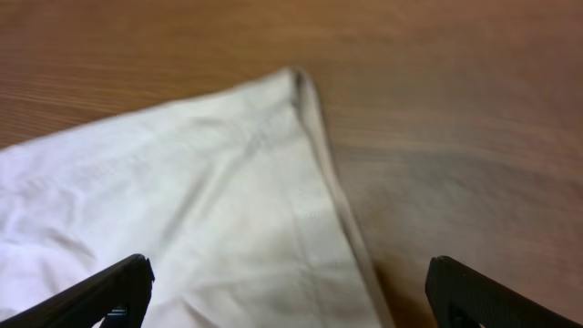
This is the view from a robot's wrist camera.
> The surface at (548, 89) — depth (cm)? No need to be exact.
From the lens, the surface at (548, 89) is about 17 centimeters away.
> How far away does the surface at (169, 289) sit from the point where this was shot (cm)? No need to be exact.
The depth of the surface at (169, 289) is 21 centimeters.
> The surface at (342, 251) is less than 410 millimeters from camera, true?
yep
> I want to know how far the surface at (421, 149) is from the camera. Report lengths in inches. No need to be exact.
Relative to the camera, the surface at (421, 149) sits at a depth of 7 inches.
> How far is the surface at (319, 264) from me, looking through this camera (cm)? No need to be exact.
From where the picture was taken, the surface at (319, 264) is about 19 centimeters away.
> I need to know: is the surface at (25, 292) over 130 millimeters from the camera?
yep
